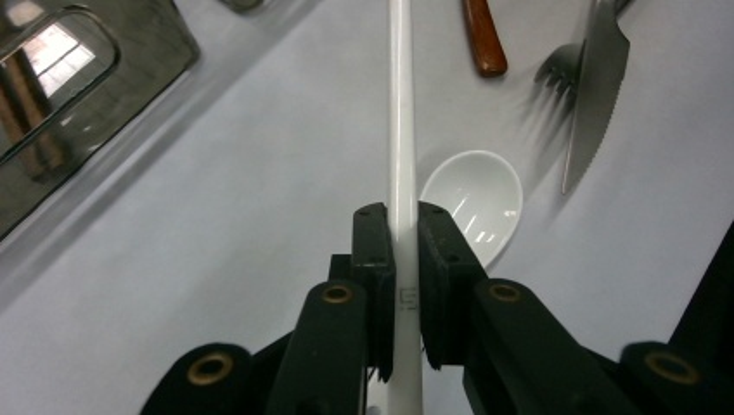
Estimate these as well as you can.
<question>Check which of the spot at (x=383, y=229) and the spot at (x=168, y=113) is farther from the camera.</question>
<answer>The spot at (x=168, y=113)</answer>
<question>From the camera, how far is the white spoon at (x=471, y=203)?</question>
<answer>Approximately 16.5 cm</answer>
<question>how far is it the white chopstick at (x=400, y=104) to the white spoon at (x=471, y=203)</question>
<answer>Approximately 7.3 cm</answer>
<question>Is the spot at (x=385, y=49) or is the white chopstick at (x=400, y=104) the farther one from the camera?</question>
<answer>The spot at (x=385, y=49)</answer>
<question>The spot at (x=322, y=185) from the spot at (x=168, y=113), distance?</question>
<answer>Approximately 8.7 cm</answer>
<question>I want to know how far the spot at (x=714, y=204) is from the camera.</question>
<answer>Approximately 18.1 cm</answer>
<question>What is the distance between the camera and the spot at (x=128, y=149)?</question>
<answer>Approximately 18.1 cm</answer>
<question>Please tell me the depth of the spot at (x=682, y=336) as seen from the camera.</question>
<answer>Approximately 16.6 cm</answer>
